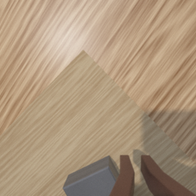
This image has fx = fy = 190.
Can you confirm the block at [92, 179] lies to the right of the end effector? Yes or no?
No
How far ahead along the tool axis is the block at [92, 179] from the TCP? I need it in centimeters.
2.9 cm
